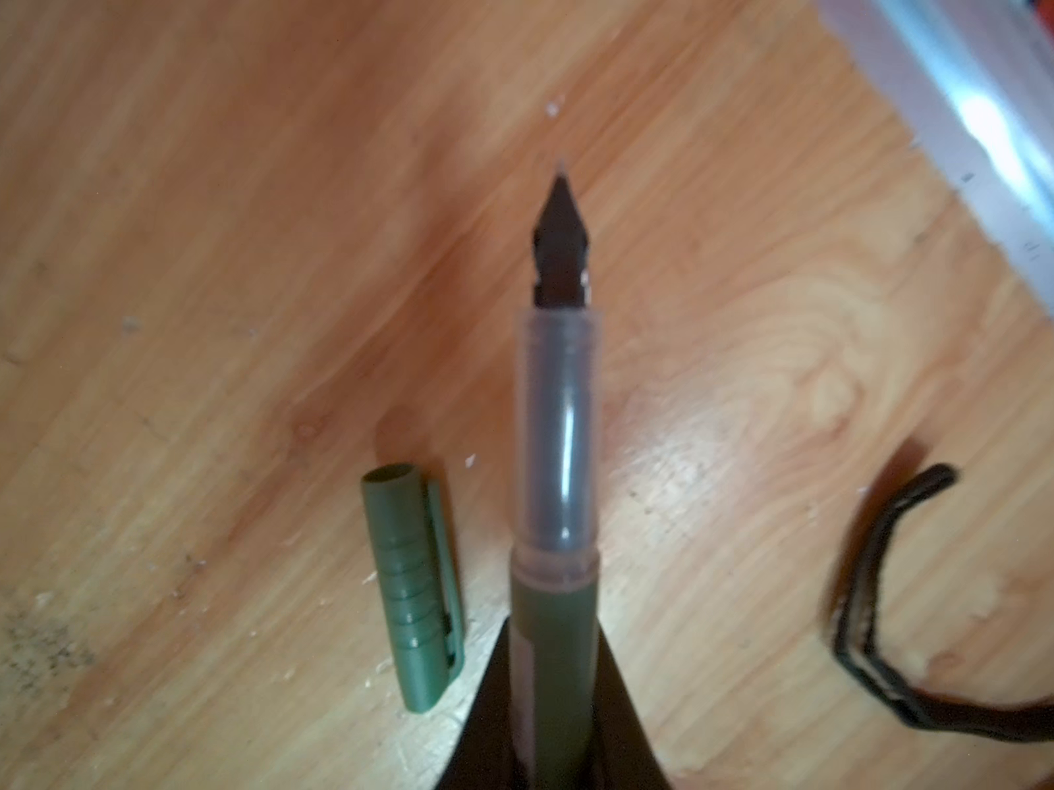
[request] How long is the dark green cap please?
[reply] 0.057 m
[request] Can you estimate how wide the dark green cap actually is?
[reply] 0.018 m
